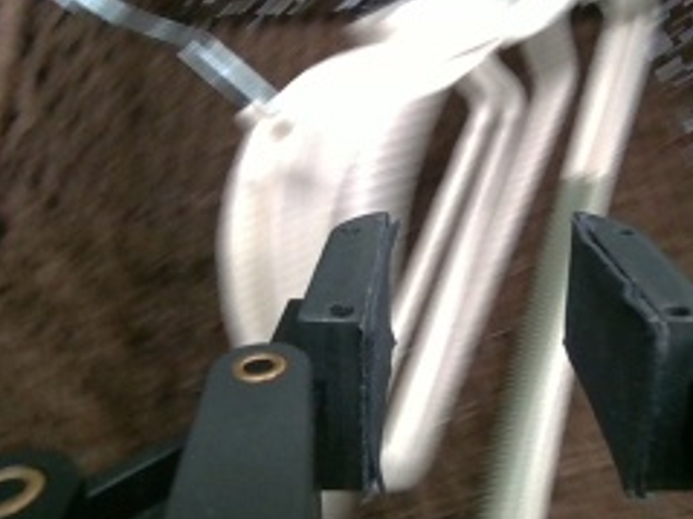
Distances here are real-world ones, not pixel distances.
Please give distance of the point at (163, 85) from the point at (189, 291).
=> approximately 10.4 centimetres
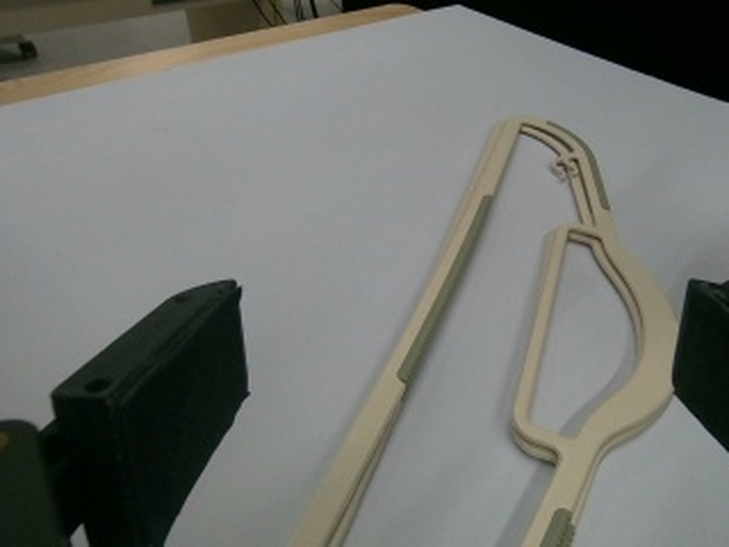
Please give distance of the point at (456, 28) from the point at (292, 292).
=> approximately 45.4 centimetres
